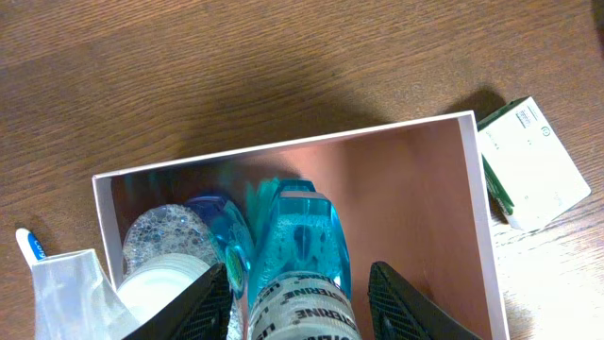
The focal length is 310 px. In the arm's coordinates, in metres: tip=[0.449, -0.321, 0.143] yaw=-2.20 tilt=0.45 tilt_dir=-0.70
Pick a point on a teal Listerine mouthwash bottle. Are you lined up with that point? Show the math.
Teal Listerine mouthwash bottle: at (300, 242)
Where the gripper would land: (300, 278)
Error right in the image ≈ 0.000 m
Error up in the image ≈ 0.010 m
Image right, in the arm's axes = (cos(yaw), sin(yaw)) = (cos(-2.20), sin(-2.20)) = (-0.589, -0.808)
Image up, in the arm's axes = (-sin(yaw), cos(yaw)) = (0.808, -0.589)
Move = error right × image right + error up × image up = 0.000 × (-0.589, -0.808) + 0.010 × (0.808, -0.589) = (0.008, -0.006) m
New position = tip + move = (0.449, -0.321) + (0.008, -0.006) = (0.457, -0.327) m
Distance to move = √(0.008² + (-0.006)²) = 0.010 m
Lined up (within 0.02 m)? 0.010 < 0.02, so yes
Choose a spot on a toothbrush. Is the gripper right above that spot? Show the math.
Toothbrush: at (30, 246)
Where the gripper would land: (300, 278)
Error right in the image ≈ -0.199 m
Error up in the image ≈ -0.025 m (measured in the arm's xy plane; from this camera angle, the point appears above the landing spot)
Image right, in the arm's axes = (cos(yaw), sin(yaw)) = (cos(-2.20), sin(-2.20)) = (-0.589, -0.808)
Image up, in the arm's axes = (-sin(yaw), cos(yaw)) = (0.808, -0.589)
Move = error right × image right + error up × image up = -0.199 × (-0.589, -0.808) + (-0.025) × (0.808, -0.589) = (0.097, 0.176) m
New position = tip + move = (0.449, -0.321) + (0.097, 0.176) = (0.546, -0.145) m
Distance to move = √(0.097² + 0.176²) = 0.201 m
Lined up (within 0.02 m)? 0.201 ≥ 0.02, so no
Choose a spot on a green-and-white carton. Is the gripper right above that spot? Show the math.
Green-and-white carton: at (535, 182)
Where the gripper would land: (300, 278)
Error right in the image ≈ 0.174 m
Error up in the image ≈ 0.026 m
Image right, in the arm's axes = (cos(yaw), sin(yaw)) = (cos(-2.20), sin(-2.20)) = (-0.589, -0.808)
Image up, in the arm's axes = (-sin(yaw), cos(yaw)) = (0.808, -0.589)
Move = error right × image right + error up × image up = 0.174 × (-0.589, -0.808) + 0.026 × (0.808, -0.589) = (-0.081, -0.156) m
New position = tip + move = (0.449, -0.321) + (-0.081, -0.156) = (0.368, -0.477) m
Distance to move = √((-0.081)² + (-0.156)²) = 0.176 m
Lined up (within 0.02 m)? 0.176 ≥ 0.02, so no
